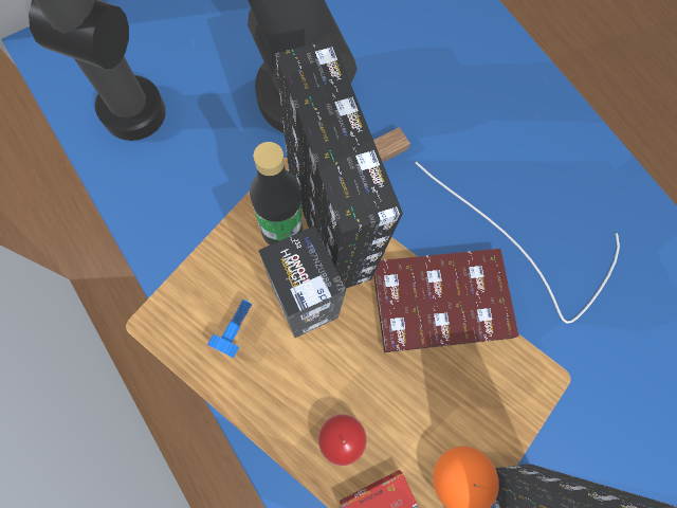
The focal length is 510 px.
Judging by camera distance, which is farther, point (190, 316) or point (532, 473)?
point (190, 316)

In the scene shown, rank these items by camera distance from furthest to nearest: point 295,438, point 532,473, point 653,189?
point 653,189 > point 295,438 > point 532,473

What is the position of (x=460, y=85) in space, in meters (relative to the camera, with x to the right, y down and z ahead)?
(0.196, -0.271, 0.819)

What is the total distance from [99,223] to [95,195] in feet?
3.503

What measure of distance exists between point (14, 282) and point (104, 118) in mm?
725

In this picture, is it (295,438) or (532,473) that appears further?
(295,438)

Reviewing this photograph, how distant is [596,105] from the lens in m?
1.927

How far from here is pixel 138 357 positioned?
5.237ft

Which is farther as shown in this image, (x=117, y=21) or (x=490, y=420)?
(x=490, y=420)

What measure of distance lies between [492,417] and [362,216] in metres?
0.379

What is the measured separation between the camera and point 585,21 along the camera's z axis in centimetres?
203.2

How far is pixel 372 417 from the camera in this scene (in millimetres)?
672

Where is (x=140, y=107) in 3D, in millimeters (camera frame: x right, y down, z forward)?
(-285, -210, 734)

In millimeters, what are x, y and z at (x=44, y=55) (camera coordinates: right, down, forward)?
(-459, -310, 799)

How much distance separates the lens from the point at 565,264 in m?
0.744

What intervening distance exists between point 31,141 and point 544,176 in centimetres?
172.9

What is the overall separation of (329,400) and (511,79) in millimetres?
578

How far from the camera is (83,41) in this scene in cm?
56.9

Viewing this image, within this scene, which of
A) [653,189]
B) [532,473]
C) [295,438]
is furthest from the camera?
[653,189]

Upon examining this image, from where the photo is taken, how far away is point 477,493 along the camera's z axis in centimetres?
58.6

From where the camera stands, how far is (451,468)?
60.1 centimetres

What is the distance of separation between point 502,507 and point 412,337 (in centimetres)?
22.9

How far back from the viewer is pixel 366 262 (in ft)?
1.995
